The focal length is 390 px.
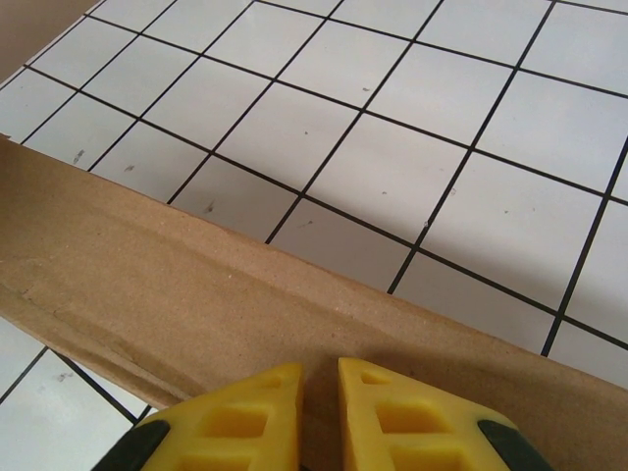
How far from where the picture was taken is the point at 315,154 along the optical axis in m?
0.332

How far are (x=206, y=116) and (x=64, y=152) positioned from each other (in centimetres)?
14.8

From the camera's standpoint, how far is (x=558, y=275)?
25.5cm

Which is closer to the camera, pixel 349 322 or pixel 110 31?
pixel 349 322

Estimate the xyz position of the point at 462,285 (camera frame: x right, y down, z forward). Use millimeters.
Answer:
(101, 31, 262)

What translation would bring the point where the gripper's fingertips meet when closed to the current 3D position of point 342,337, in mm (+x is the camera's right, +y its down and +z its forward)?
(5, -10, 6)

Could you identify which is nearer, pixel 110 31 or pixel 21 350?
pixel 21 350

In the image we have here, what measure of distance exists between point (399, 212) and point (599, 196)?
141 mm

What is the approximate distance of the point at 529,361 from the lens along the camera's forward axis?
3.50 inches

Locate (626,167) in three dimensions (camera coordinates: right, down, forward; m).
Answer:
(0.230, -0.053, 0.282)

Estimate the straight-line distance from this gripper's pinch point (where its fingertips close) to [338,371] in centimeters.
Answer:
0.5

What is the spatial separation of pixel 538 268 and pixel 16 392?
377 mm

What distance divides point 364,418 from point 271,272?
0.054 metres

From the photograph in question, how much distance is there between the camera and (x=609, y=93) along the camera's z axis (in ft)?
1.029

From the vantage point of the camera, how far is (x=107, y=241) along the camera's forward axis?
12.6 centimetres

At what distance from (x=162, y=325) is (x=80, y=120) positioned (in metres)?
0.383

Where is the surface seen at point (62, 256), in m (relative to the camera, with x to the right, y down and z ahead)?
(-0.082, 0.006, 0.126)

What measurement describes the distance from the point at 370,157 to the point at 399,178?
0.104ft

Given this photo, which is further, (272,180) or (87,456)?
(272,180)

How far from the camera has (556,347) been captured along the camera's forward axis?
23.6 centimetres

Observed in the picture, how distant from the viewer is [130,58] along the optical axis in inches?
17.09

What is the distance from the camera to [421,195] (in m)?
0.298

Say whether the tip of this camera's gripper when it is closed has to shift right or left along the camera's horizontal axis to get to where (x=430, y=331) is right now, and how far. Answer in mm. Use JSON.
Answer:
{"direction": "right", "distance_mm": 27}

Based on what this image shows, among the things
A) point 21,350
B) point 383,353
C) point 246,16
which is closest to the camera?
point 383,353

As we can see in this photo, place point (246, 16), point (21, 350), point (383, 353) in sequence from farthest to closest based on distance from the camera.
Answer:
point (246, 16) → point (21, 350) → point (383, 353)

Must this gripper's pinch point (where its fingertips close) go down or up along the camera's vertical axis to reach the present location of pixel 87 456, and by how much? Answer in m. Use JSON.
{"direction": "down", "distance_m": 0.106}

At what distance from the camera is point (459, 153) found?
1.017 ft
